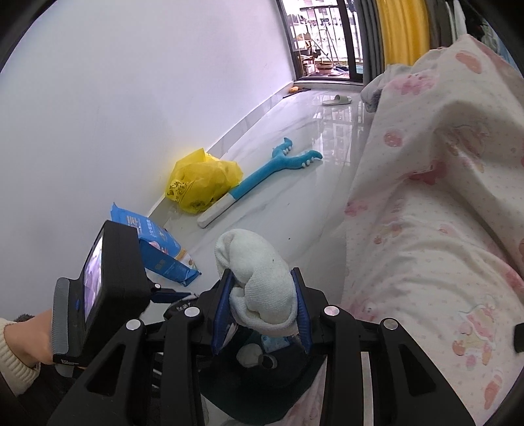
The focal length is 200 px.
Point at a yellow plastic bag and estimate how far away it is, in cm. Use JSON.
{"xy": [200, 183], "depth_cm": 79.2}
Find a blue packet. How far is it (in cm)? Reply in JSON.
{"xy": [154, 242], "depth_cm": 53.0}
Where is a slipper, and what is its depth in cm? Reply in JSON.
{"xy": [337, 100], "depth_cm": 128.6}
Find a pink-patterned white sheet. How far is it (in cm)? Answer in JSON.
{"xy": [426, 229], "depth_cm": 13.9}
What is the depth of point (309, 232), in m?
0.69
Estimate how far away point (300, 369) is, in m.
0.41
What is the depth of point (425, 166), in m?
0.15
